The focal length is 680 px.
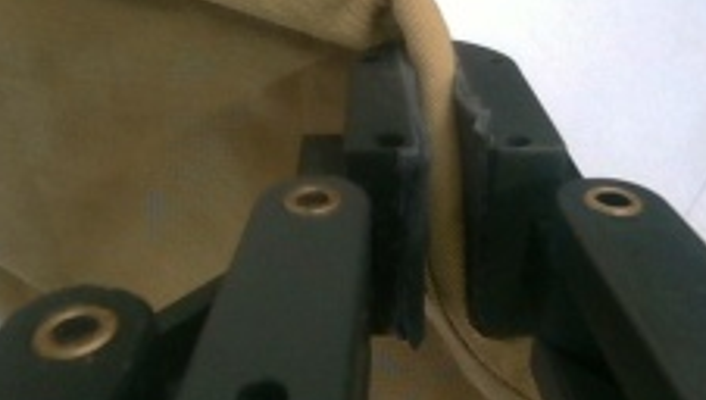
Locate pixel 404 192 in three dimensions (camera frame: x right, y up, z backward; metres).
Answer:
(0.007, 0.001, -0.089)

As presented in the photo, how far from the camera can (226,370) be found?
58 mm

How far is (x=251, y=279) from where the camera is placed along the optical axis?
6.8 cm

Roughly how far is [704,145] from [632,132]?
42 mm

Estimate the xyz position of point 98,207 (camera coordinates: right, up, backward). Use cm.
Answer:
(-6.0, -0.2, -16.2)

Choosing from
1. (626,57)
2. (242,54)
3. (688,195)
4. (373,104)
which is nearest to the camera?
(373,104)

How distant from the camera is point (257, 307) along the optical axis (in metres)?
0.065

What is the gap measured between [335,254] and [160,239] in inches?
4.18

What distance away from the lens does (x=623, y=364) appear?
6.4cm

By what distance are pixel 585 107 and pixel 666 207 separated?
0.252 m

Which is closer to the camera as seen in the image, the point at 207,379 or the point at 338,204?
the point at 207,379

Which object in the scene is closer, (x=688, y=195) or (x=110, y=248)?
(x=110, y=248)

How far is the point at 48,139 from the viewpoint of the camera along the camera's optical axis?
151mm

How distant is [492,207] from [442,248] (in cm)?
1.3

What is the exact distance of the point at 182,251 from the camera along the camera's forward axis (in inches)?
6.65

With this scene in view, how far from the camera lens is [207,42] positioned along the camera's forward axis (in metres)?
0.141

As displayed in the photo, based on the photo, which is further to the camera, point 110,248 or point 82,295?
point 110,248

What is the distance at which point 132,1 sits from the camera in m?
0.138

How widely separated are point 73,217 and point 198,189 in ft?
0.099

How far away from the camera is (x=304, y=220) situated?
7.7 cm

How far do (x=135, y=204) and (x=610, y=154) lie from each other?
217 mm

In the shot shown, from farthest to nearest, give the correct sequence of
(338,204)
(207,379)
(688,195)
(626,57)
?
(626,57) > (688,195) > (338,204) > (207,379)

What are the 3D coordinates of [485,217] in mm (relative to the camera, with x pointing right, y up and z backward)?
(18, -2, -90)
